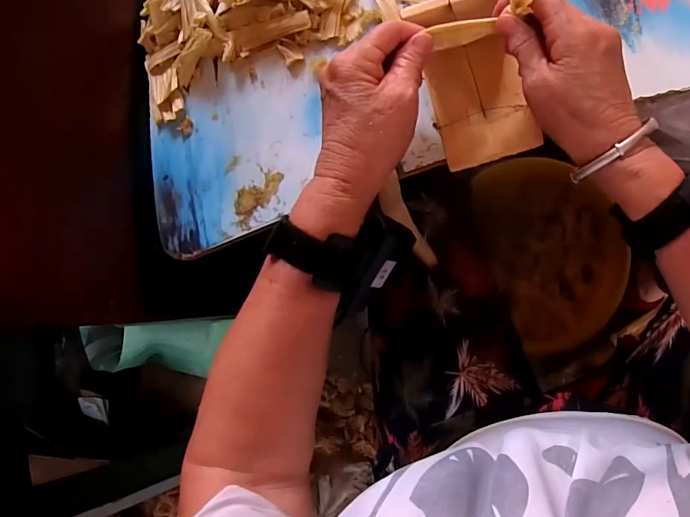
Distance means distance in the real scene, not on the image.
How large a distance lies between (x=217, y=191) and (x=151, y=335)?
0.354 meters

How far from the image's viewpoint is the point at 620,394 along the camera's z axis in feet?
1.279

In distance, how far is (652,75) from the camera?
287 millimetres

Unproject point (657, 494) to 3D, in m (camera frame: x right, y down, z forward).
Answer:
(0.156, 0.128, 0.183)

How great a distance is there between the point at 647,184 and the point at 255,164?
314 millimetres

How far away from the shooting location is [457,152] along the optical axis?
1.080 ft

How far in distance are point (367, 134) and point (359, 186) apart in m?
0.031

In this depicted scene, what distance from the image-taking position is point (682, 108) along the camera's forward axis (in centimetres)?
34.3

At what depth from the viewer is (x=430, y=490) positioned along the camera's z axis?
25.7cm

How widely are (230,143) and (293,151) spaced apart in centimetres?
7.1

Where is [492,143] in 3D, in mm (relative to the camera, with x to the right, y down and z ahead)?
(104, -84, 320)

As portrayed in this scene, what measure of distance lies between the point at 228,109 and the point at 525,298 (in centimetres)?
42.9

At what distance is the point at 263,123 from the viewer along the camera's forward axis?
1.346ft

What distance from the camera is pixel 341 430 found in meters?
0.839

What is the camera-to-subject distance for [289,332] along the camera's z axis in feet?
0.935

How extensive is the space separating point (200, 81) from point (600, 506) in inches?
19.26

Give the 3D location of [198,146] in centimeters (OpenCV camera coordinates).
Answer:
(-14.7, -10.6, 43.4)

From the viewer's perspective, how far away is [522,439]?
28.5 centimetres
